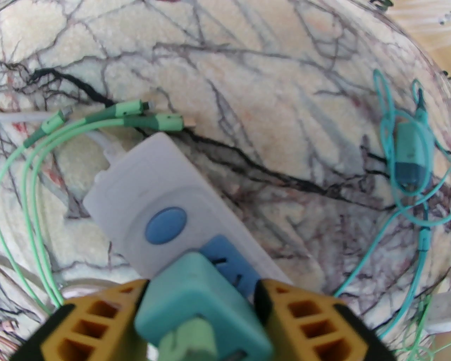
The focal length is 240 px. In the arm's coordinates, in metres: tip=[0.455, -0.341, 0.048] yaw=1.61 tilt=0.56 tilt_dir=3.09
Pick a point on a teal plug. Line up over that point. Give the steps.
Teal plug: pixel (190, 303)
Spot straight below the gripper: (193, 282)
Offset right in the image ≈ -0.003 m
Offset up in the image ≈ 0.010 m, ignoring height (the point only appears below the landing spot because of the viewpoint)
Image right, in the arm's axes = (cos(yaw), sin(yaw)) = (cos(1.61), sin(1.61)) = (-0.039, 0.999)
Image up, in the arm's axes = (-sin(yaw), cos(yaw)) = (-0.999, -0.039)
Move = offset right * image right + offset up * image up = -0.003 * (-0.039, 0.999) + 0.010 * (-0.999, -0.039) = (-0.010, -0.003) m
New position = tip + move = (0.455, -0.341) + (-0.010, -0.003) = (0.445, -0.344) m
Distance to move = sqrt((-0.010)^2 + (-0.003)^2) = 0.010 m
Already lined up (within 0.02 m)? 0.010 < 0.02, so yes
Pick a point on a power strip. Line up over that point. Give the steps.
Power strip: pixel (140, 176)
Spot straight below the gripper: (193, 282)
Offset right in the image ≈ -0.021 m
Offset up in the image ≈ 0.046 m
Image right, in the arm's axes = (cos(yaw), sin(yaw)) = (cos(1.61), sin(1.61)) = (-0.039, 0.999)
Image up, in the arm's axes = (-sin(yaw), cos(yaw)) = (-0.999, -0.039)
Move = offset right * image right + offset up * image up = -0.021 * (-0.039, 0.999) + 0.046 * (-0.999, -0.039) = (-0.045, -0.023) m
New position = tip + move = (0.455, -0.341) + (-0.045, -0.023) = (0.410, -0.364) m
Distance to move = sqrt((-0.045)^2 + (-0.023)^2) = 0.051 m
Already lined up (within 0.02 m)? 0.051 >= 0.02, so no
